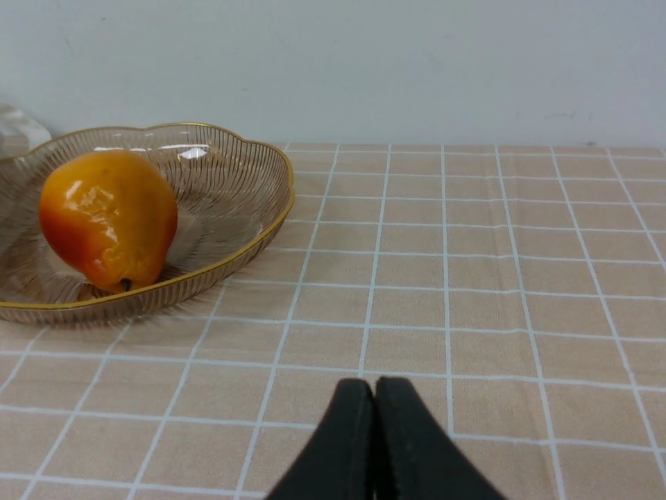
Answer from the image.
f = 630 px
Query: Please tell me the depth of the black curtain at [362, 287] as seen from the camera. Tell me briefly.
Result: I can't spot any black curtain.
Query: The plate at [229, 207] from the point at [329, 200], distance? Tell me briefly.
Result: Estimated: 7.9 centimetres.
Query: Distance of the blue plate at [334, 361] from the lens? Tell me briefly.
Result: No blue plate in view, so I can't say.
Query: Is distance camera to the point at [214, 68] smaller than 43 centimetres?
Result: No
